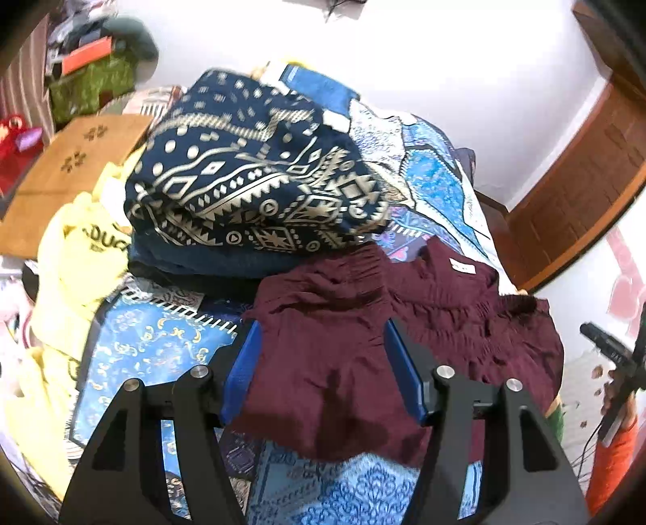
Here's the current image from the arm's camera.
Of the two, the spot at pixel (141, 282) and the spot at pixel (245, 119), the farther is the spot at pixel (141, 282).
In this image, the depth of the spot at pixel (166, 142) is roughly 13 cm.
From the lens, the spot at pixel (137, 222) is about 14 cm away.
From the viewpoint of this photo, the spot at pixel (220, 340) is 24 cm away.
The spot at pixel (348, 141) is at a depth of 23 cm.
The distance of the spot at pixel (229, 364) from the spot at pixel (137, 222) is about 14 cm.
